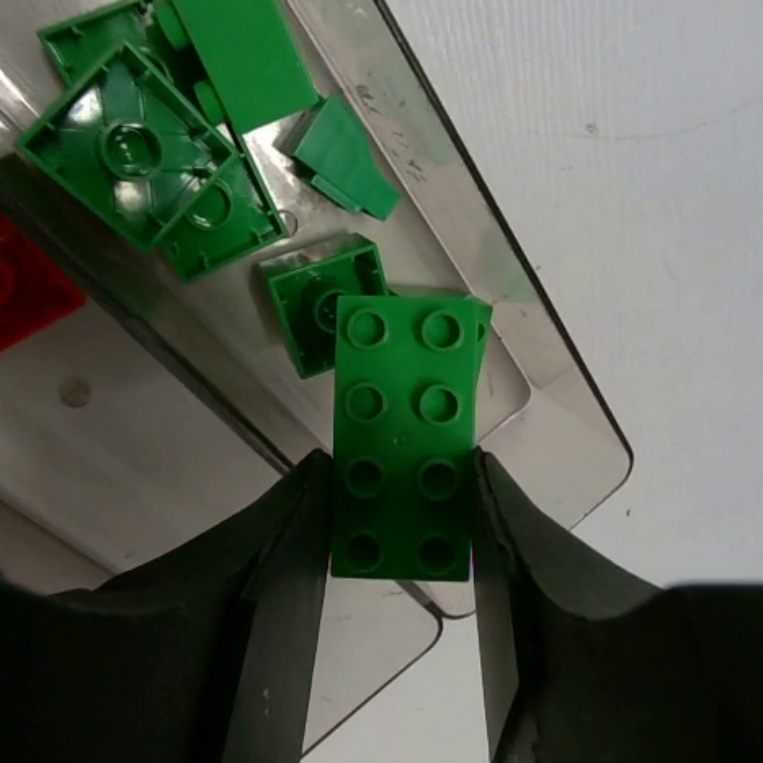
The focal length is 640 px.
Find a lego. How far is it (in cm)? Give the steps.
Pixel: (123, 141)
Edge pixels: (80, 199), (182, 98)
Apparent size = √((182 − 80)² + (199 − 98)²) = 144 px
Actual size ≈ 3.1 cm
Distance = focal length × actual size ÷ apparent size = 640 × 3.1 ÷ 144 = 13.8 cm
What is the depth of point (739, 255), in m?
0.267
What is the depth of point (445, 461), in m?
0.139
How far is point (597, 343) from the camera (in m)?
0.257
